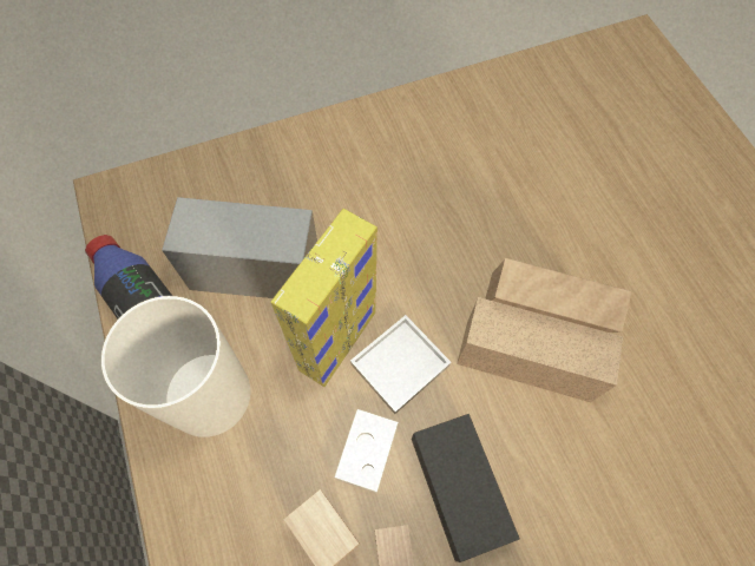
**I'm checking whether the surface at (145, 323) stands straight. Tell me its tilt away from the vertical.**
1 deg

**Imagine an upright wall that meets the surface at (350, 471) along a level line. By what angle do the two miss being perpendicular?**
0 deg

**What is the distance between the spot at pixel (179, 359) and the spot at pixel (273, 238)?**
5.7 inches

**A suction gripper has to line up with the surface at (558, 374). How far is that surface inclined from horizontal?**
89 deg

